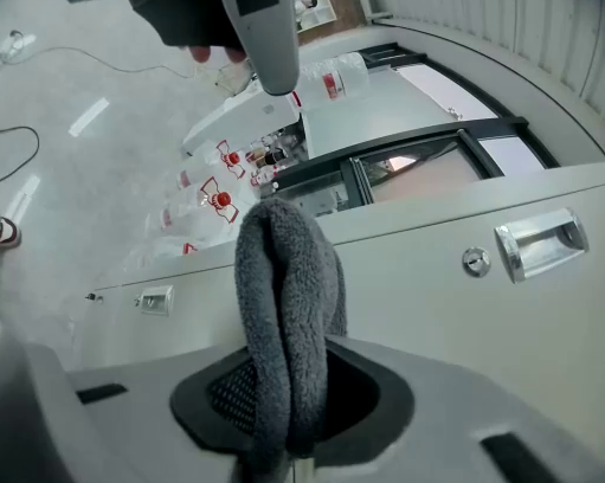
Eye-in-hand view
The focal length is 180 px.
depth of the spot at (396, 200): 14 centimetres
nearer the camera, the spot at (446, 155) or the spot at (316, 346): the spot at (316, 346)
sensor-to-spot at (381, 118) distance: 130 centimetres
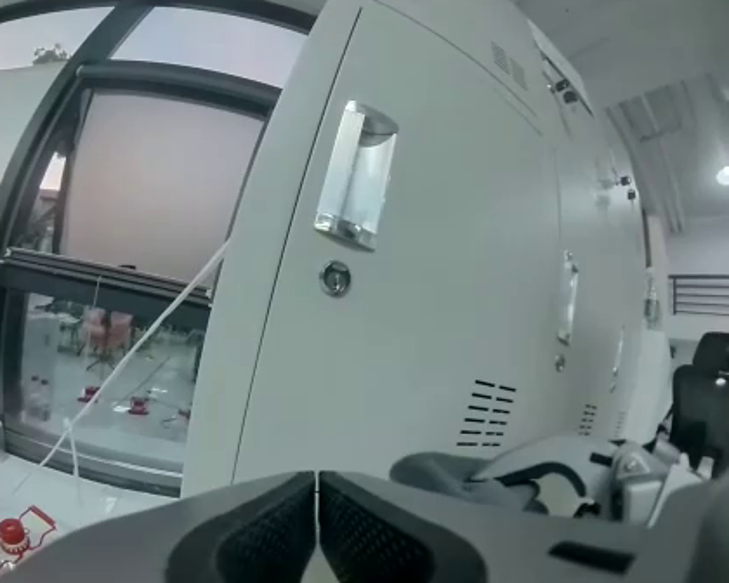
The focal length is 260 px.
depth of the spot at (92, 181): 69 centimetres
nearer the camera, the spot at (262, 184) or the spot at (356, 557): the spot at (356, 557)
sensor-to-spot at (353, 382) distance: 16 centimetres
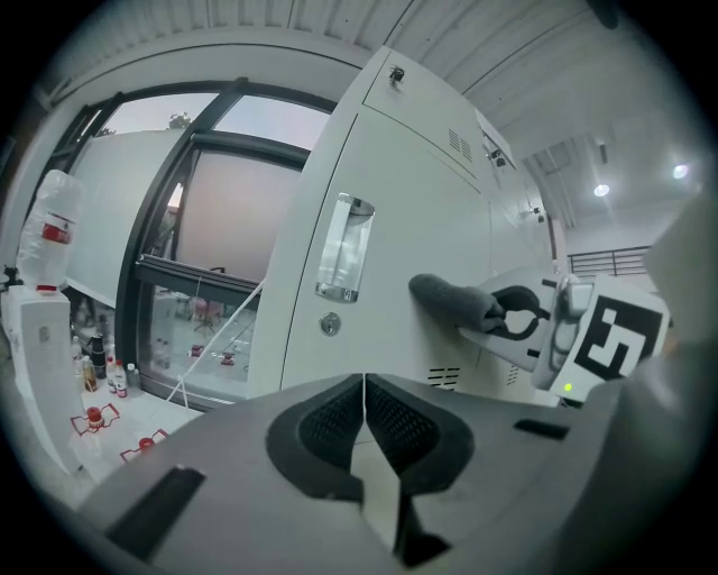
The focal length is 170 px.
depth of the spot at (285, 328): 14 centimetres
nearer the camera, the spot at (309, 331) or the spot at (206, 304): the spot at (309, 331)
sensor-to-spot at (424, 180) distance: 20 centimetres
